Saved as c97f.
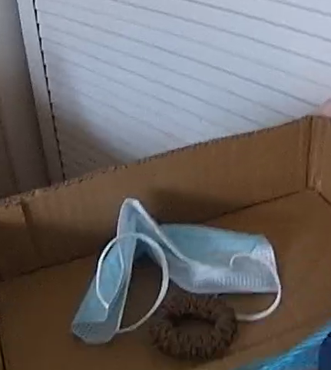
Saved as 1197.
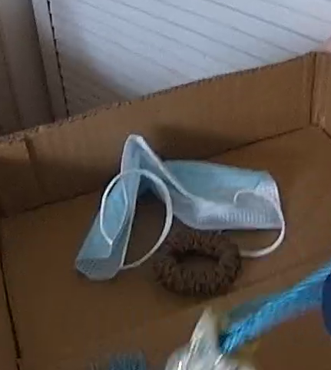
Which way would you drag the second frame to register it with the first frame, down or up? down
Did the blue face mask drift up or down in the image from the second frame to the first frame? down
